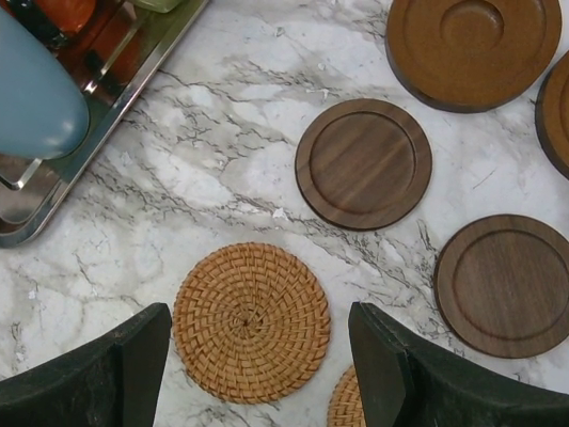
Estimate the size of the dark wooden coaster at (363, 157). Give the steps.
Real span: about 8.9 cm
Edge pixels: (296, 164), (431, 164)
Apparent span = 431 - 296 = 135 px
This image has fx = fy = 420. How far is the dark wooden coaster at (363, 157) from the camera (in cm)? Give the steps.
Depth = focal length * real span / apparent span = 420 * 8.9 / 135 = 27.7 cm
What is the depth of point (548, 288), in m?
0.256
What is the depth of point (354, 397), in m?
0.267
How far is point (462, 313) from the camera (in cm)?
26.2
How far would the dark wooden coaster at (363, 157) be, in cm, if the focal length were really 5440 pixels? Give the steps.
Depth = focal length * real span / apparent span = 5440 * 8.9 / 135 = 358.6 cm
